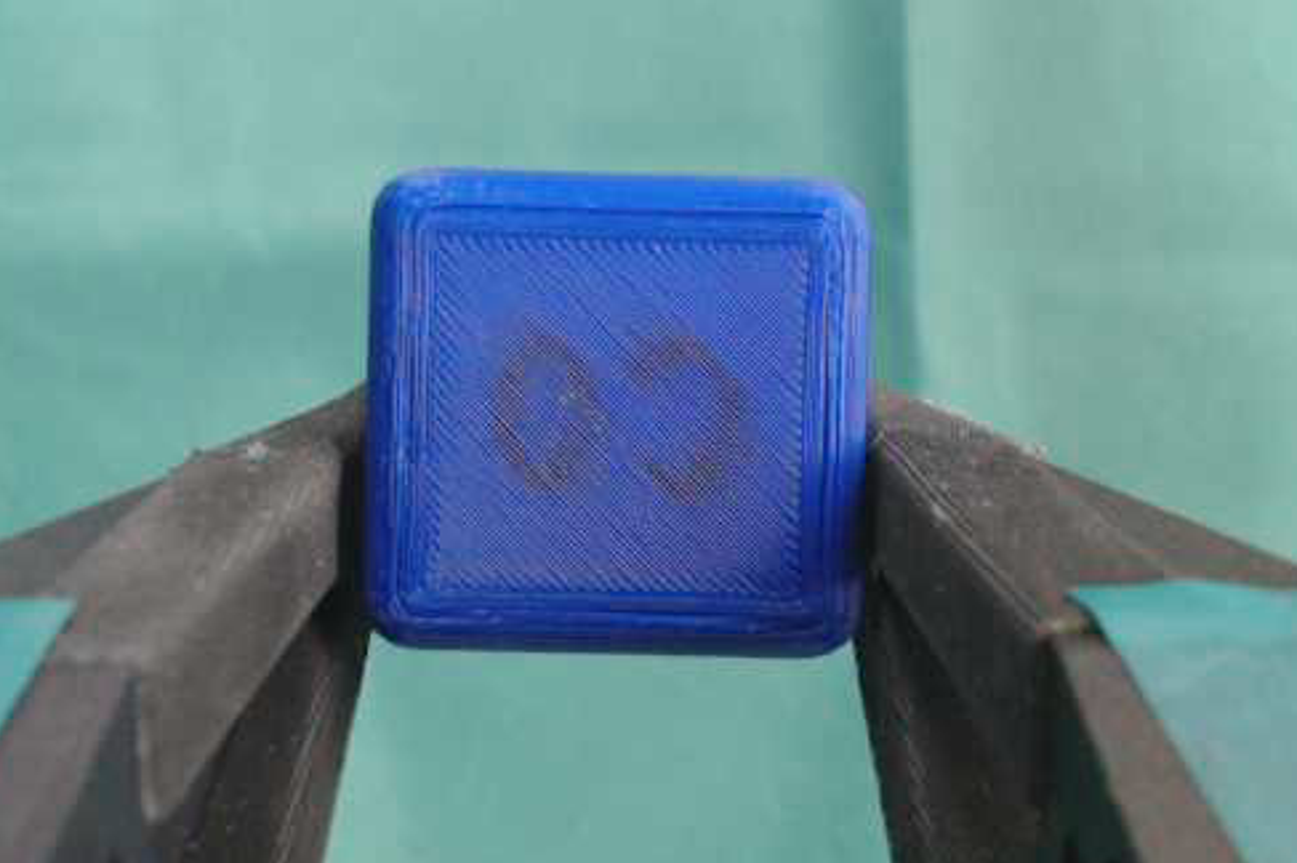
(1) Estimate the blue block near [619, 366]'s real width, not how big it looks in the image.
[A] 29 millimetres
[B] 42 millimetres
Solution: B
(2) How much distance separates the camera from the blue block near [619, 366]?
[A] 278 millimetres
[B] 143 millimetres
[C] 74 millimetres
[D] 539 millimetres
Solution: B
